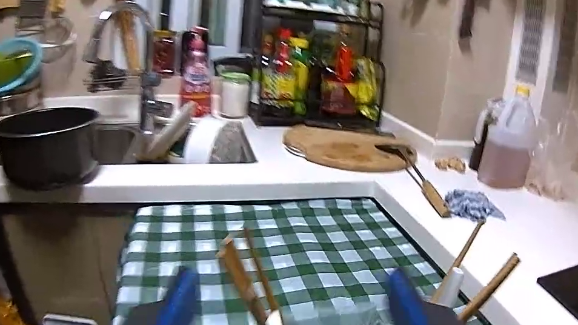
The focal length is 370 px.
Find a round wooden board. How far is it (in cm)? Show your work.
Location: (338, 150)
Edge pixels: (284, 142), (399, 157)
Apparent size = sqrt((399 - 284)**2 + (157 - 142)**2) = 116 px
Actual size ~ 28.8 cm
Depth = focal length * actual size / apparent size = 370 * 28.8 / 116 = 91.9 cm
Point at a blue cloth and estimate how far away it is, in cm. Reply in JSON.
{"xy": [466, 204], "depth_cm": 64.0}
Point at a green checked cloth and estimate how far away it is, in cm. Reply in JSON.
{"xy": [341, 262], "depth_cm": 57.9}
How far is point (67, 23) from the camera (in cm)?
97.1
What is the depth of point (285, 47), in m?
1.065
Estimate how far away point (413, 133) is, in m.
1.008
